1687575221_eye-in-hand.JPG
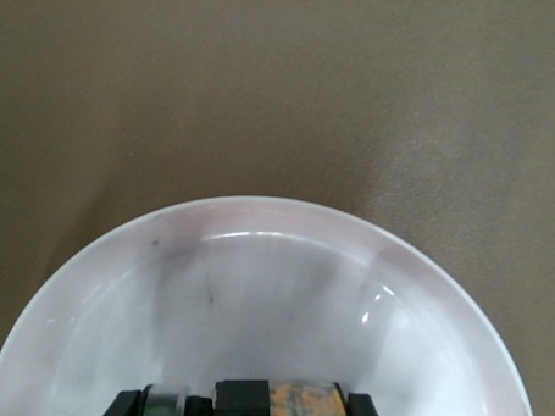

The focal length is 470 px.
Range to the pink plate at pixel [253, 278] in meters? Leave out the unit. 0.166
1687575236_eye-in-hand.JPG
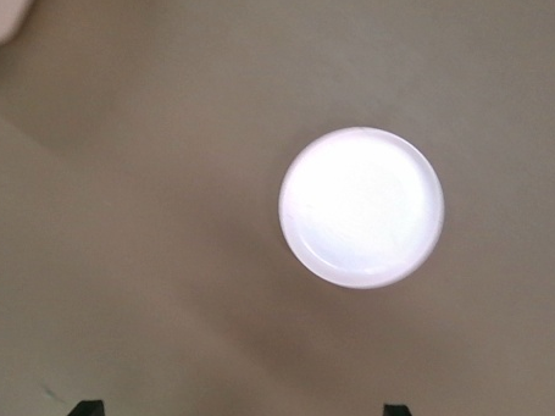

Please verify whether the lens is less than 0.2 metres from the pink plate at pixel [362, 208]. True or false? false
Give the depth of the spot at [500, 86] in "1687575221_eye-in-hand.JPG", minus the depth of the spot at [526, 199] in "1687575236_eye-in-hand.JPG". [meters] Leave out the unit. -0.375
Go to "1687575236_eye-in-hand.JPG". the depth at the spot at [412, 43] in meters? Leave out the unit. 0.540
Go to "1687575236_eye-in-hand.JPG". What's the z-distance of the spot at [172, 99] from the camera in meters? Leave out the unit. 0.588
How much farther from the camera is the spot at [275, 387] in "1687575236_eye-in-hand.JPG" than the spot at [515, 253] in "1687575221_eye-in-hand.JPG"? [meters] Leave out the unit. 0.444
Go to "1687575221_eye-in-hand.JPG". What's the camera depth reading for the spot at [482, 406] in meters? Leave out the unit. 0.154
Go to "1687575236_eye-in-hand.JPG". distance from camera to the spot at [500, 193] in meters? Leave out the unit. 0.542
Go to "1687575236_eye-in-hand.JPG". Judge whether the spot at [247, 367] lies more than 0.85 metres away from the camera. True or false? false
